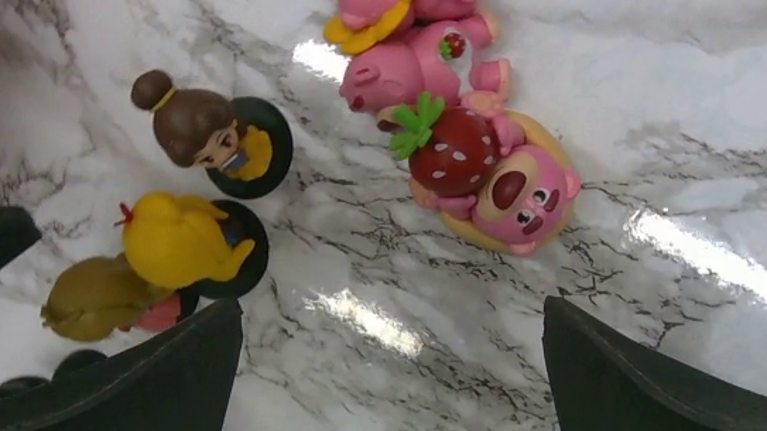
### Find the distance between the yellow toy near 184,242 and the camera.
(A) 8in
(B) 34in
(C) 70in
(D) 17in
(A) 8in

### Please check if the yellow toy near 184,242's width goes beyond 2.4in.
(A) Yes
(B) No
(B) No

